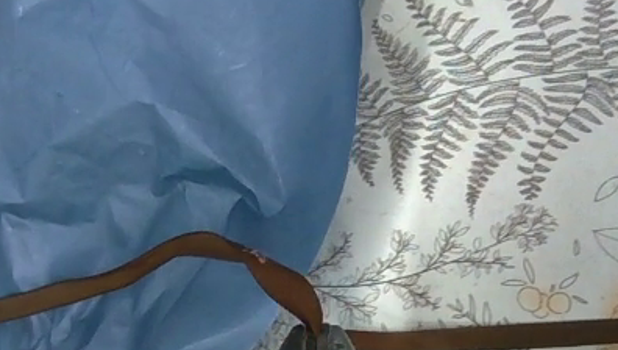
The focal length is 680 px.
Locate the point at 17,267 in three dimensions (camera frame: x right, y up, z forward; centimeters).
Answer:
(-11.1, -3.6, 25.6)

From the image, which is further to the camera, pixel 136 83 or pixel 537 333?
pixel 537 333

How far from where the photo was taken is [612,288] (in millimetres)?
238

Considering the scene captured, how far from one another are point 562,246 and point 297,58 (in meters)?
0.122

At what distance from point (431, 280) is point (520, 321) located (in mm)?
37

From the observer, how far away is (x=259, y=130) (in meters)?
0.211

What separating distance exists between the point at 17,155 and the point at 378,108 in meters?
0.142

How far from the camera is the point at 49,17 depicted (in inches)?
8.82

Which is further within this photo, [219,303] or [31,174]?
[31,174]

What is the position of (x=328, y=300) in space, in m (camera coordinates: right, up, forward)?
(0.008, -0.052, 0.277)

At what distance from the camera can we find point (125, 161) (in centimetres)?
23.2

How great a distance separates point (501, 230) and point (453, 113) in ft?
0.171

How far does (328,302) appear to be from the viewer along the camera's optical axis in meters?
0.277

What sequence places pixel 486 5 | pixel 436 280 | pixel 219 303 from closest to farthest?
pixel 219 303, pixel 436 280, pixel 486 5

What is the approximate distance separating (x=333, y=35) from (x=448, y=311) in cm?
11.7

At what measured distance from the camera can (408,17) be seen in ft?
0.970

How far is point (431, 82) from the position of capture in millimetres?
284

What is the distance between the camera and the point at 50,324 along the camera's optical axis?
24.7 cm

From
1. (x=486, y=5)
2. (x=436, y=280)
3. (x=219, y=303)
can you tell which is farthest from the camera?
(x=486, y=5)

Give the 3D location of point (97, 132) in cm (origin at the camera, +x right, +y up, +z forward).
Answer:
(-7.0, 1.4, 22.8)

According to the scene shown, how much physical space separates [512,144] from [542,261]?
0.047 meters

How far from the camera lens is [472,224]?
0.263m

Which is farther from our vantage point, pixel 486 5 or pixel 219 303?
pixel 486 5
